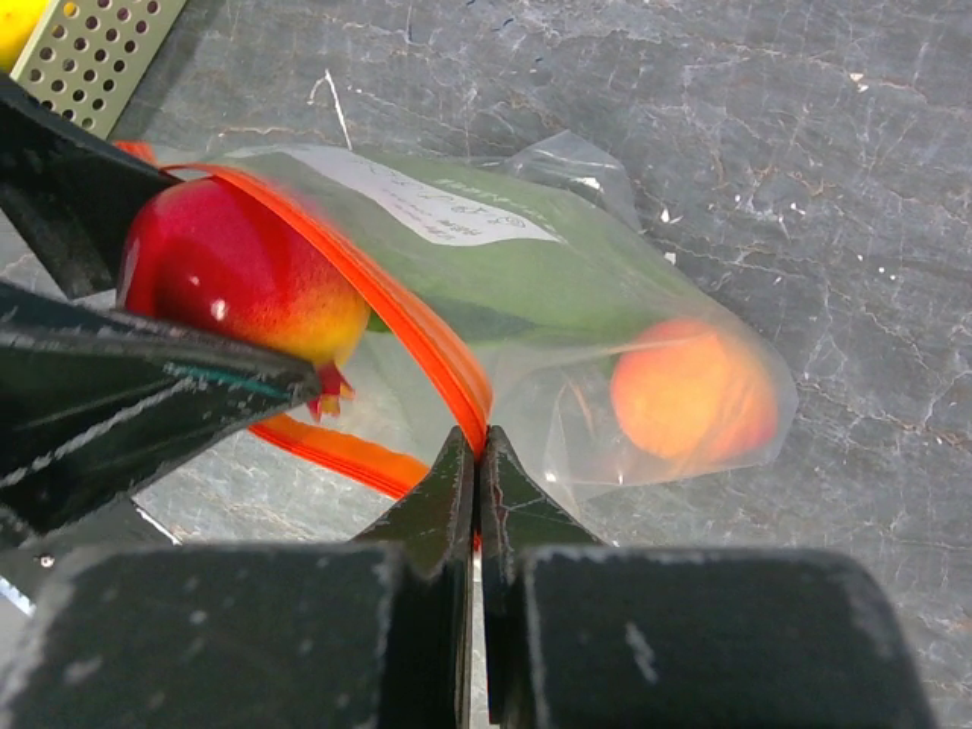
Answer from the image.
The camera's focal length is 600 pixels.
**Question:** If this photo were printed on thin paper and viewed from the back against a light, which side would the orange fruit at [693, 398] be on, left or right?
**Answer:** left

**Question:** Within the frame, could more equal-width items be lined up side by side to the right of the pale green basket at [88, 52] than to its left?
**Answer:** yes

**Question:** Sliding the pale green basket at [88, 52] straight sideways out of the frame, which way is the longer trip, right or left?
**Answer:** right

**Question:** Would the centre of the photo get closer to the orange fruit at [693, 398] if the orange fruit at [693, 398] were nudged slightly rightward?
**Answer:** no

